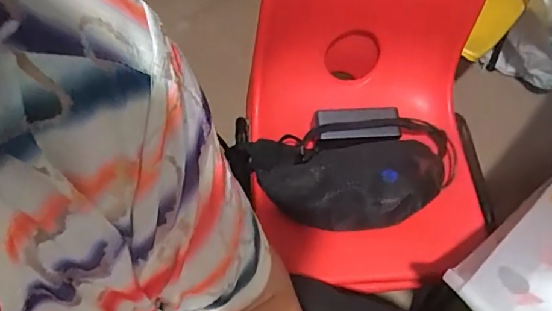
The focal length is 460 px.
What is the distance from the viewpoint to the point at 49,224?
0.193m

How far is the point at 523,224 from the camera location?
20.11 inches

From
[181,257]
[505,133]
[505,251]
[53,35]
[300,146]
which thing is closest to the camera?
[53,35]

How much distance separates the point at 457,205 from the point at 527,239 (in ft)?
0.580

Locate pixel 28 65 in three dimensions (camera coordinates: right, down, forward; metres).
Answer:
(-0.091, -0.033, 0.171)

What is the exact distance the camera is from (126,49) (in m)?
0.193

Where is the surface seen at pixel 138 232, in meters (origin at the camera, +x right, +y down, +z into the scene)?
(-0.069, 0.039, 0.233)

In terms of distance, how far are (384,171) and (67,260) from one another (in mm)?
501

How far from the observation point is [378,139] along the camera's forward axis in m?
0.687

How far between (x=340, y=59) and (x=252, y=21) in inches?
40.46

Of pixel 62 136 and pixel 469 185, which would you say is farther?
pixel 469 185

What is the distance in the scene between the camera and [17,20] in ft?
0.545

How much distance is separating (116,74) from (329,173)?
495 mm

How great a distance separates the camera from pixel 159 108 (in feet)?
0.694

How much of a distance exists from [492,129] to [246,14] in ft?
3.006

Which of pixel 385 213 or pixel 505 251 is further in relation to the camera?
pixel 385 213

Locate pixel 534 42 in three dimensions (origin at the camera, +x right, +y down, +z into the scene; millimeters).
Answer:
(582, -254, 1041)

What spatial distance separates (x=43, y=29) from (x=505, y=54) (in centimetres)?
130.1

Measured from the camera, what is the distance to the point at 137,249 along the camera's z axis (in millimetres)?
240

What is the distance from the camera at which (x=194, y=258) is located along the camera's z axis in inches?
10.63

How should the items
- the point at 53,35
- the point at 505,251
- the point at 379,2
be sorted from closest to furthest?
the point at 53,35 < the point at 505,251 < the point at 379,2

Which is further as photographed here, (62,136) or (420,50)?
(420,50)

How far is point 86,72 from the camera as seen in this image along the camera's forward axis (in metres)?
0.181
